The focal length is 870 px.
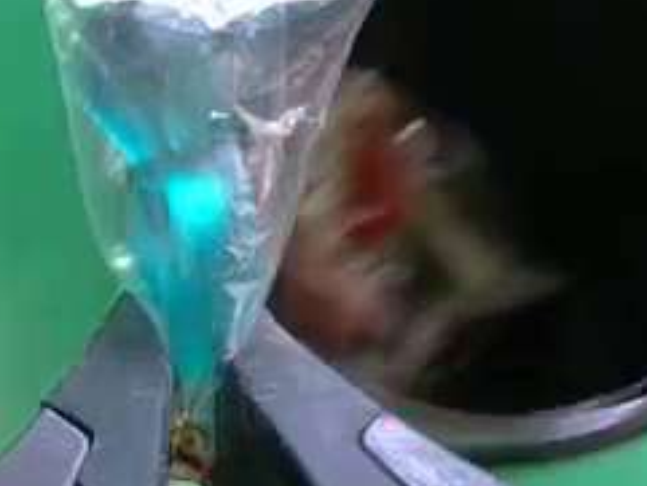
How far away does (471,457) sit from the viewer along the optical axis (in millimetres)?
187

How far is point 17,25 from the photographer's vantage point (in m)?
0.306

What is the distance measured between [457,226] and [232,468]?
0.702 feet

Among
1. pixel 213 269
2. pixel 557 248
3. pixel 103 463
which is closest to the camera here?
pixel 103 463

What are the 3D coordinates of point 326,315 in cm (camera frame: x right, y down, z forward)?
(0.0, 2.2, 27.5)

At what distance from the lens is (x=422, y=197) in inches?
11.64

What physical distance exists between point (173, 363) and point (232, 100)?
1.22 inches

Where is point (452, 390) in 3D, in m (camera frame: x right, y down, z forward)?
(0.035, 0.042, 0.269)

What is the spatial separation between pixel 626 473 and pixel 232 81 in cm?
24.9

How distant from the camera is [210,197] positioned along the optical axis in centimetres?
9.8

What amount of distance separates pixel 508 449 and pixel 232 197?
107 mm

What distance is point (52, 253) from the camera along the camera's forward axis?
0.288m

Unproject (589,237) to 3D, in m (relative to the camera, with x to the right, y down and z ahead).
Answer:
(0.075, -0.002, 0.280)

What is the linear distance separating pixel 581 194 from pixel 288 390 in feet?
0.717

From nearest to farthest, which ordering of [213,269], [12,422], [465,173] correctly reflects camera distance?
1. [213,269]
2. [12,422]
3. [465,173]

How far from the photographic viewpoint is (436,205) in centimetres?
29.6

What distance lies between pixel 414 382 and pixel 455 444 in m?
0.094

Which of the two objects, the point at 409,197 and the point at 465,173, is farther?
the point at 465,173

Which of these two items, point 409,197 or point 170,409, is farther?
point 409,197

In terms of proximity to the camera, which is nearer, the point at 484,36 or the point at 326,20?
the point at 326,20

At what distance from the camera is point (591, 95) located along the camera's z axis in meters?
0.270

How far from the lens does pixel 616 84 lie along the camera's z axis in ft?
0.856

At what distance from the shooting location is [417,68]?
11.90 inches
